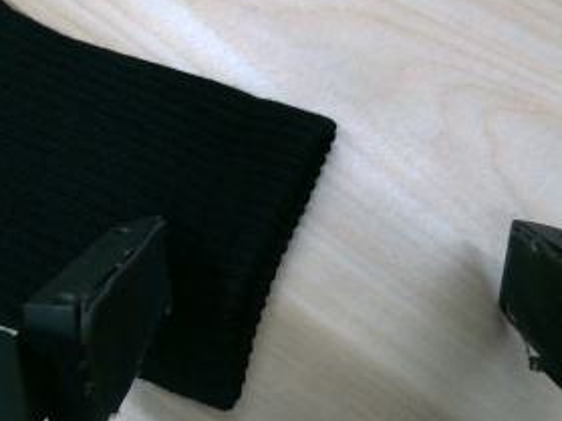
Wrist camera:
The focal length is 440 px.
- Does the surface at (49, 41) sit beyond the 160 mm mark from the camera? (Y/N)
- N
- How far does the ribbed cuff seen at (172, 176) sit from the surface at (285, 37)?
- Estimated: 5.4 cm.
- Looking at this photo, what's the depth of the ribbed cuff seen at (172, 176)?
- Roughly 9.5 cm.
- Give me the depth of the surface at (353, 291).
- The camera is 10.5 cm from the surface at (353, 291).
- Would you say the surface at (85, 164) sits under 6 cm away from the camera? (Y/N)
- N
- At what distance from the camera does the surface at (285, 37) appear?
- Around 12.1 cm.
